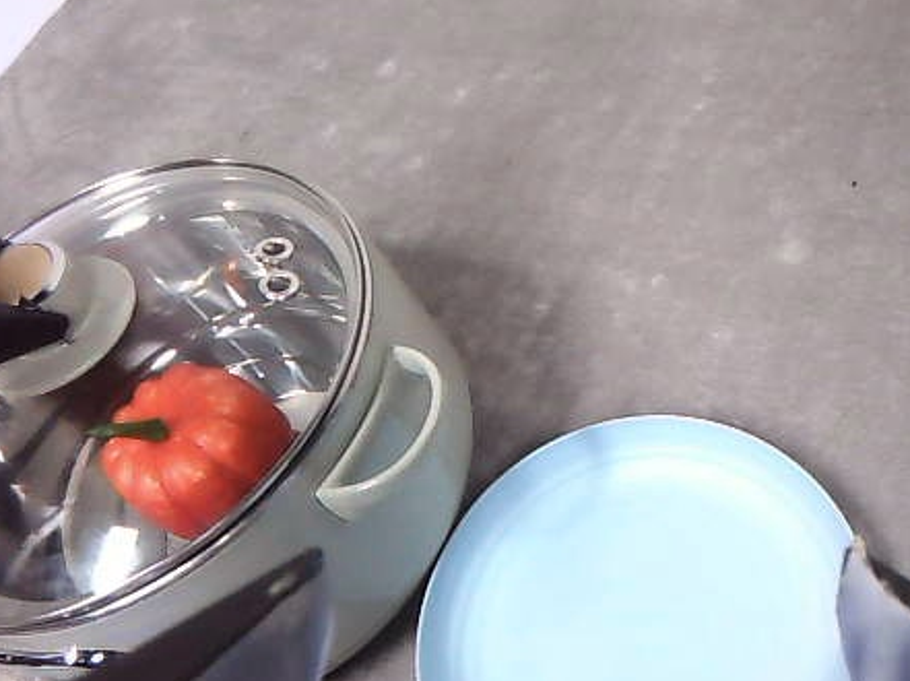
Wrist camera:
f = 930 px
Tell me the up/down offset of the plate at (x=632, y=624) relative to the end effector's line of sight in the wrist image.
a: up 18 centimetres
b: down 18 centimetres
b
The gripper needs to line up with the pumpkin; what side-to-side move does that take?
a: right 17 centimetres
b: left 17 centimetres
b
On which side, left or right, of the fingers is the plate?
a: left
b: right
b
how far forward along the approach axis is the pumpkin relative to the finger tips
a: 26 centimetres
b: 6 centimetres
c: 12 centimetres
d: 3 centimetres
a
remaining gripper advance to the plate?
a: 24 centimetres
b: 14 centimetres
a
